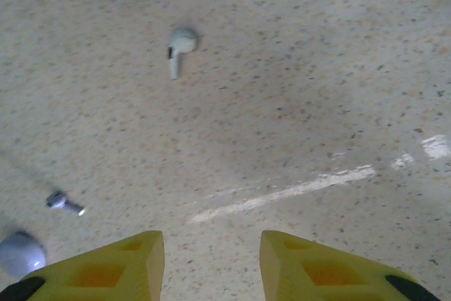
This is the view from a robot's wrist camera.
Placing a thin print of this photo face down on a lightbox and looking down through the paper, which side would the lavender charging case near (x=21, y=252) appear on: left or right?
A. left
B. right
B. right

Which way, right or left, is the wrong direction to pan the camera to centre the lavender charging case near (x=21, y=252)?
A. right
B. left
A. right

